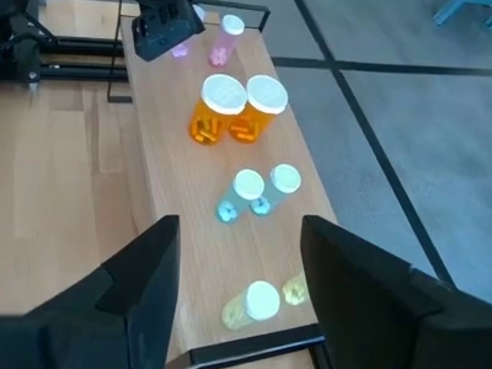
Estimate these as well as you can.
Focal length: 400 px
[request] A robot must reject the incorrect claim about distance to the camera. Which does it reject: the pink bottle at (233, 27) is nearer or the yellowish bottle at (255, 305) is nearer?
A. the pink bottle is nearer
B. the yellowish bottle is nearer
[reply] A
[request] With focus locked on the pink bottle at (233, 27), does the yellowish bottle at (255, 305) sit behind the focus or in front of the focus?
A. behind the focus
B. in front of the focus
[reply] B
